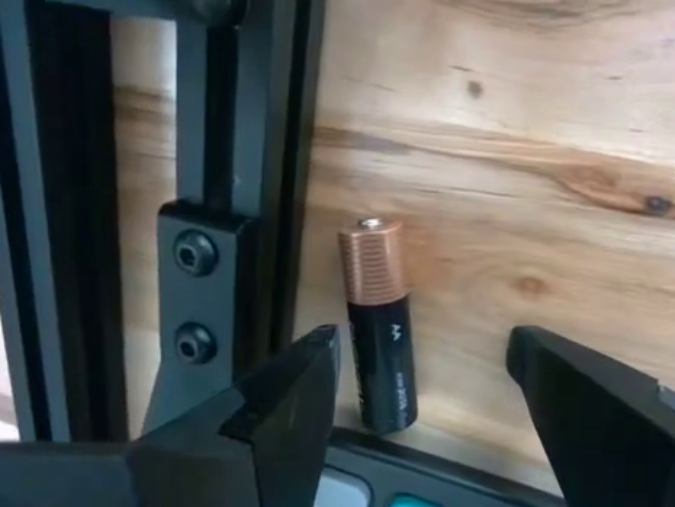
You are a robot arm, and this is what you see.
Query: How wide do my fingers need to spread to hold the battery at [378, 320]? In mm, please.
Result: 13 millimetres.
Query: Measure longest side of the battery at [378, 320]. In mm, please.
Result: 49 millimetres.
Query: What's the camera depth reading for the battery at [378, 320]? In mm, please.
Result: 100 millimetres.
